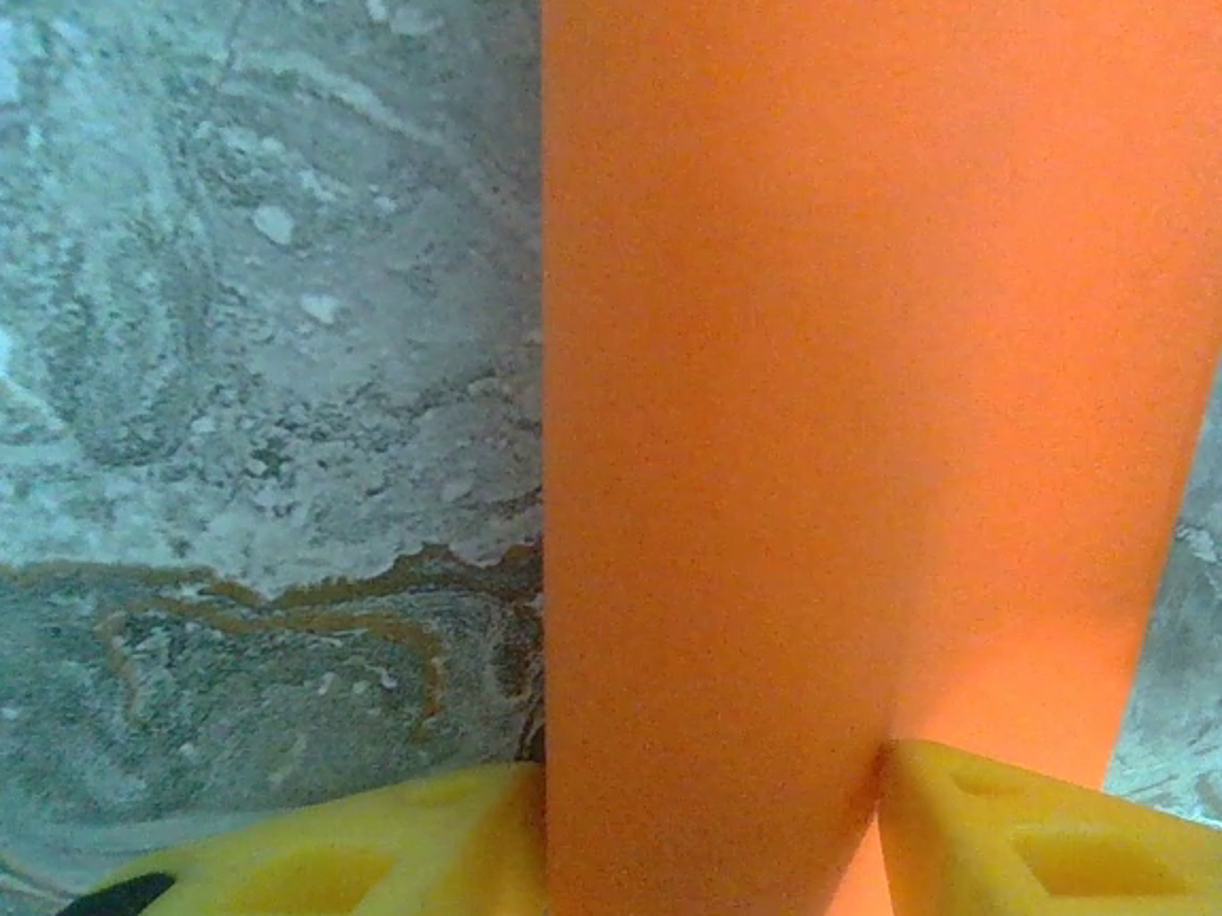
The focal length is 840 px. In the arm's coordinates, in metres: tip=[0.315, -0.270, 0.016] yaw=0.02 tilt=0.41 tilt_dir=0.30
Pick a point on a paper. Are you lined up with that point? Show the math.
Paper: pixel (891, 389)
Going straight down, the gripper lands at: (700, 788)
Error right in the image ≈ 0.019 m
Error up in the image ≈ 0.045 m
Image right, in the arm's axes = (cos(yaw), sin(yaw)) = (cos(0.02), sin(0.02)) = (1.000, 0.020)
Image up, in the arm's axes = (-sin(yaw), cos(yaw)) = (-0.020, 1.000)
Move = error right · image right + error up · image up = 0.019 · (1.000, 0.020) + 0.045 · (-0.020, 1.000) = (0.018, 0.045) m
Goal = tip + move = (0.315, -0.270) + (0.018, 0.045) = (0.333, -0.225) m
Length of the move = √(0.018² + 0.045²) = 0.048 m
Lined up (within 0.02 m)? 0.048 ≥ 0.02, so no
